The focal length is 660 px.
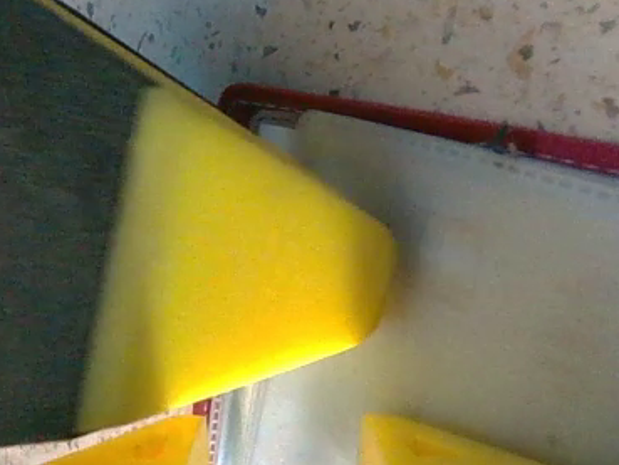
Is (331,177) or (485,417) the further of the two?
(331,177)

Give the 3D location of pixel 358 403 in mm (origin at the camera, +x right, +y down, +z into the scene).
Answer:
(7, 25, 98)

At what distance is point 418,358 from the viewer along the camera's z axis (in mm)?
88

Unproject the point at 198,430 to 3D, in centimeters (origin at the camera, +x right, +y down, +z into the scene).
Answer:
(-1.4, 2.6, 8.6)

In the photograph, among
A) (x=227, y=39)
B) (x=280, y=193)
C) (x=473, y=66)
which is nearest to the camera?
(x=280, y=193)

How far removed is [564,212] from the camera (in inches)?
2.85

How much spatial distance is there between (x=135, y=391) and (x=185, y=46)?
0.089 metres

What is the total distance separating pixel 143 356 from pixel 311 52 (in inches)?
2.58

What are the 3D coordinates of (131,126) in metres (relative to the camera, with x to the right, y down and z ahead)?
(-0.016, -0.010, 0.060)

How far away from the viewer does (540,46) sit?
3.30 inches

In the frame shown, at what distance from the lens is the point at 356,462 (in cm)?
9.9

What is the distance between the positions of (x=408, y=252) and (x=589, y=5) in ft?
0.123

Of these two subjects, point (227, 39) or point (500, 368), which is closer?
point (500, 368)

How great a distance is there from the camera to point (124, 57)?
0.061 m

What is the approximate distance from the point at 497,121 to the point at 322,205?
0.100ft

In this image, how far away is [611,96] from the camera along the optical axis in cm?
7.9

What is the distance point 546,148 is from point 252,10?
0.061 meters

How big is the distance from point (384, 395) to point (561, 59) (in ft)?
0.164

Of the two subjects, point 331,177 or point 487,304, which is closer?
point 487,304

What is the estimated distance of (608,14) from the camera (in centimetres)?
7.8

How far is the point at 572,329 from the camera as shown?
72 millimetres

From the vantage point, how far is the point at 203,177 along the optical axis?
0.063 meters

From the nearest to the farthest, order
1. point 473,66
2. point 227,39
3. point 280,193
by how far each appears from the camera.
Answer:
point 280,193 < point 473,66 < point 227,39
